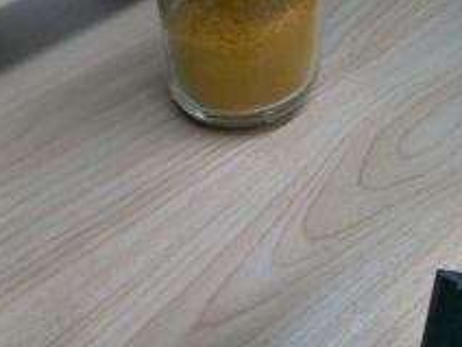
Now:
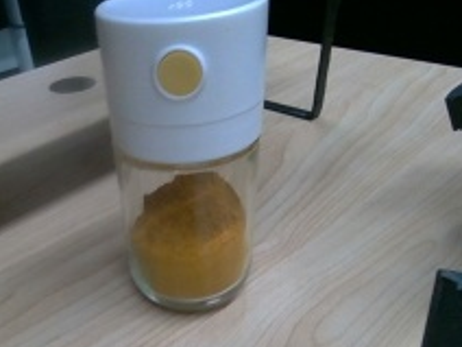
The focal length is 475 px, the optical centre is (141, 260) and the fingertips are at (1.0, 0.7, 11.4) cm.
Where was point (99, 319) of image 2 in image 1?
[133, 145]
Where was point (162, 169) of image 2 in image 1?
out of view
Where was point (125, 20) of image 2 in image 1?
out of view
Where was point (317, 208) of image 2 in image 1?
[398, 13]
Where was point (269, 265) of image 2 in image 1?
[339, 77]
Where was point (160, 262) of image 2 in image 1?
[206, 58]
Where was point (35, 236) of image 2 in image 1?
[56, 69]
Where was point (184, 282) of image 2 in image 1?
[236, 84]
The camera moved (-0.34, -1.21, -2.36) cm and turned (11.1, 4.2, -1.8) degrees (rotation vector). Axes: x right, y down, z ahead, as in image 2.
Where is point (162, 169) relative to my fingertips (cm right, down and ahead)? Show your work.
Match in image 1: out of view, so can't triangulate
Estimated depth ≈ 22.3 cm
Right of the camera = (x − centre x) × depth / focal length = (162 − 141) × 22.3 / 475 = 1.0 cm
Down from the camera = (y − centre y) × depth / focal length = (169 − 260) × 22.3 / 475 = -4.3 cm
Offset = (right, down, depth) − fingertips = (1.0, -4.3, 22.3) − (1.0, 0.7, 11.4) = (0.0, -5.0, 10.9) cm
Between the fingers? no
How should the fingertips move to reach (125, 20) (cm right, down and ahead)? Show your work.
Match in image 1: out of view, so can't triangulate
Estimated depth ≈ 18.9 cm
Right of the camera = (x − centre x) × depth / focal length = (125 − 141) × 18.9 / 475 = -0.6 cm
Down from the camera = (y − centre y) × depth / focal length = (20 − 260) × 18.9 / 475 = -9.5 cm
Offset = (right, down, depth) − fingertips = (-0.6, -9.5, 18.9) − (1.0, 0.7, 11.4) = (-1.6, -10.2, 7.5) cm
Between the fingers? no
